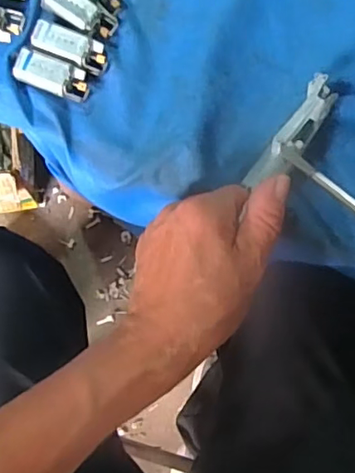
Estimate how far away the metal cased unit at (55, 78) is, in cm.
34.0
